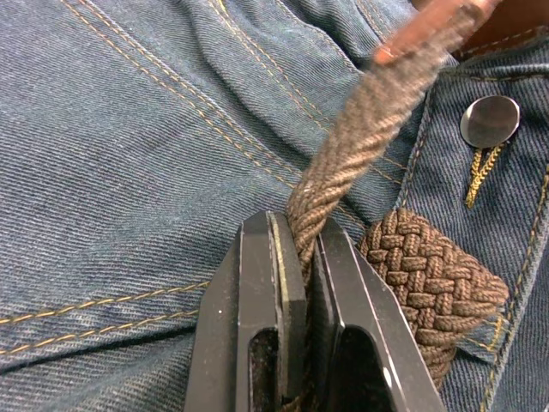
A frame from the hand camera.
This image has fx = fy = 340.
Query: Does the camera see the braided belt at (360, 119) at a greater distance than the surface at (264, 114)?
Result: no
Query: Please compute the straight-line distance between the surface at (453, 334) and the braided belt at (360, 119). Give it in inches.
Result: ~2.0 inches
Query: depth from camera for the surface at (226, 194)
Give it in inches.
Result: It's roughly 4.2 inches from the lens.
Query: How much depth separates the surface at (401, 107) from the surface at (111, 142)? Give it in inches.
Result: I'd say 1.4 inches.
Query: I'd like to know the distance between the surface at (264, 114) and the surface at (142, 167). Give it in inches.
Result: 1.8 inches
